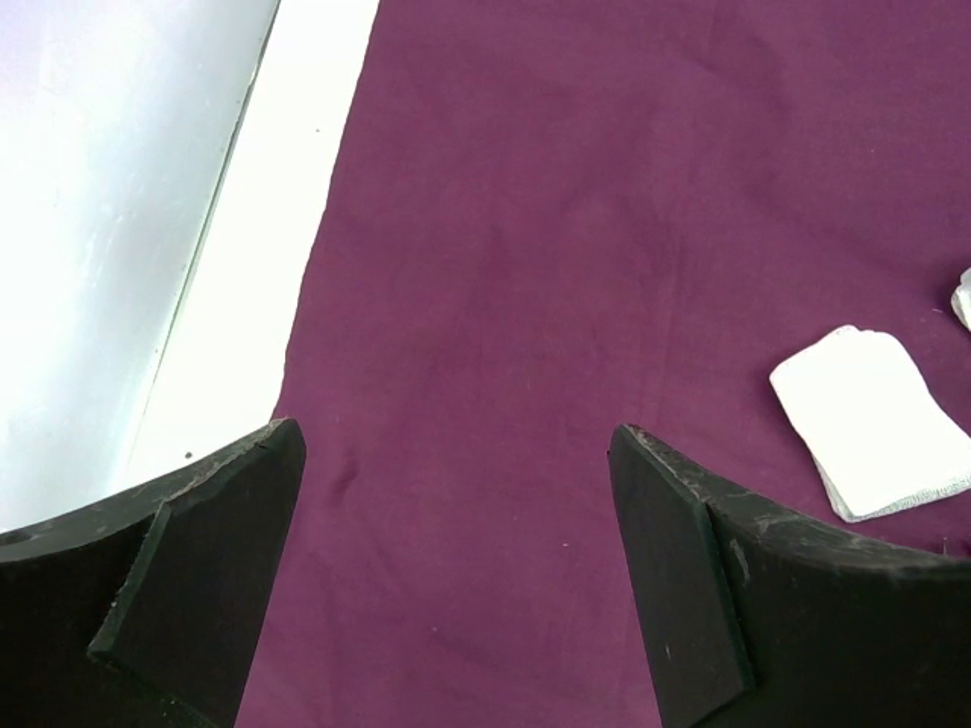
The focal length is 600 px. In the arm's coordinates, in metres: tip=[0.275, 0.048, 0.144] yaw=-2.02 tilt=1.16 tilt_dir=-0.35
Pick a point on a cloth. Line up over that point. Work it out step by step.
Cloth: pixel (888, 451)
Spot straight below the gripper: (527, 478)
Offset right in the picture ≈ 0.144 m
Offset up in the picture ≈ 0.007 m
Picture right, in the arm's axes = (cos(yaw), sin(yaw)) = (cos(-2.02), sin(-2.02)) = (-0.434, -0.901)
Picture up, in the arm's axes = (-sin(yaw), cos(yaw)) = (0.901, -0.434)
Move = offset right × picture right + offset up × picture up = 0.144 × (-0.434, -0.901) + 0.007 × (0.901, -0.434) = (-0.056, -0.133) m
Target = tip + move = (0.275, 0.048) + (-0.056, -0.133) = (0.219, -0.085) m
Distance to move = √((-0.056)² + (-0.133)²) = 0.144 m
Lined up to begin with (within 0.02 m)? 0.144 ≥ 0.02, so no
